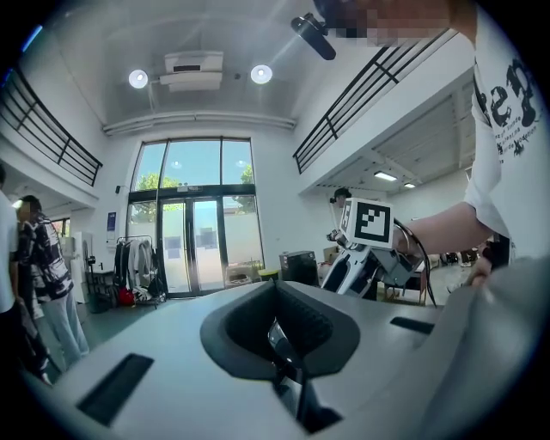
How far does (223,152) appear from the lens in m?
3.870

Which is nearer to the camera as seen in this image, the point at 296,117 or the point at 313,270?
the point at 313,270

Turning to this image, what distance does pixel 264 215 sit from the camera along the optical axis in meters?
3.664

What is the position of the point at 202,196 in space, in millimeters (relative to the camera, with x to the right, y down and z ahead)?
(-2034, -646, 3328)

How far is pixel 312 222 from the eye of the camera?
13.546ft

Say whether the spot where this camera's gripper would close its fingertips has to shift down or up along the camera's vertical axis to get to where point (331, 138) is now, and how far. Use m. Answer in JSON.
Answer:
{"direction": "up", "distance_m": 2.038}

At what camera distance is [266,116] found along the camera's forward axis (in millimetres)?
3759

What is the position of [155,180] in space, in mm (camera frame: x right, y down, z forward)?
(-3543, -1174, 2974)

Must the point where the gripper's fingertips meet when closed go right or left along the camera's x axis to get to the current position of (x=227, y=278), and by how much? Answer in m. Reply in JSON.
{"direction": "left", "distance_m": 1.045}

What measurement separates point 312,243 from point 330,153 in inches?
104.24

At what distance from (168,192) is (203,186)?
1.013m

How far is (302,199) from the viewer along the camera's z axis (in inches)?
164.52

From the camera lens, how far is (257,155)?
3.949 meters

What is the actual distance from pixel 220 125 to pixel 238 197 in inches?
104.57

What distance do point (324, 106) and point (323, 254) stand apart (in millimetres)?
4440

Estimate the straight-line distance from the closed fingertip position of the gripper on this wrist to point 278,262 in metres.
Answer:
3.624

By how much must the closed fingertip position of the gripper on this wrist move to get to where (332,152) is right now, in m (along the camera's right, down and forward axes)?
(1.315, -1.612, 2.576)

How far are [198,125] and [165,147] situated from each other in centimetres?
133.9

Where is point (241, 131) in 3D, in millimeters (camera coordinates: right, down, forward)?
(-1169, -3035, 3878)

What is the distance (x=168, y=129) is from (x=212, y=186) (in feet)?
8.597

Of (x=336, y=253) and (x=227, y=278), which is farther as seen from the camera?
(x=336, y=253)

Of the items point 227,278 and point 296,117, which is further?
point 296,117

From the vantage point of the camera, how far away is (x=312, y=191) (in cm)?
437.6

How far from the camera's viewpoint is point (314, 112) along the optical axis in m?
3.199

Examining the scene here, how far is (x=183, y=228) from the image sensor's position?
10.000 feet
